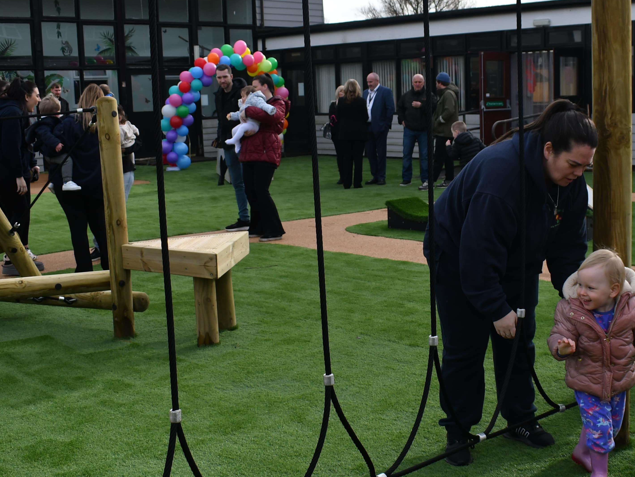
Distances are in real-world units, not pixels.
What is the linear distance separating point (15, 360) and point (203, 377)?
52.4 inches

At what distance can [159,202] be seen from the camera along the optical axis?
8.34ft

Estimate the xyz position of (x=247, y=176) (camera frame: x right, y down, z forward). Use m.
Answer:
(-0.74, -0.67, 9.96)

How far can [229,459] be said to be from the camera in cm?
400

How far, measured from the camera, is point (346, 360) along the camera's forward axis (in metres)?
5.40

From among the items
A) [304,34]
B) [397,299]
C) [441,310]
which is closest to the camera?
[304,34]

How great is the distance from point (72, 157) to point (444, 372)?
474cm

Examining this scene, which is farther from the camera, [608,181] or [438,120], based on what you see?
[438,120]

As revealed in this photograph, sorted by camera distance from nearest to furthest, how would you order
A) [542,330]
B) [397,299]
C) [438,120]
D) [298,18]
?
[542,330] → [397,299] → [438,120] → [298,18]

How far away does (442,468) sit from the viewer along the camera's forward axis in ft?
12.6

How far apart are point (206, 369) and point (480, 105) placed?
1368 centimetres

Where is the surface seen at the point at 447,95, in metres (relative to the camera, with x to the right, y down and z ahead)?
(2.00, -2.19, 13.95)

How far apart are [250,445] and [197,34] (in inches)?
847

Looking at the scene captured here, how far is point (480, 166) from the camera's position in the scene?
364 cm

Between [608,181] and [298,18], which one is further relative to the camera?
[298,18]

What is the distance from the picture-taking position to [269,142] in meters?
9.52

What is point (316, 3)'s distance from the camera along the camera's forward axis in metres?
27.4

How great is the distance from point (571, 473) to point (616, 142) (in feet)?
4.64

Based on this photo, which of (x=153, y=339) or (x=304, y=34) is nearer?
(x=304, y=34)

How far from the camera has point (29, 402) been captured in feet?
16.3

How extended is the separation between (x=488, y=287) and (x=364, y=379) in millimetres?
1731

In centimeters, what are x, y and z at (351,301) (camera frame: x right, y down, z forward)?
(26, 48, 696)

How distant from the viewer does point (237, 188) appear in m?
10.9
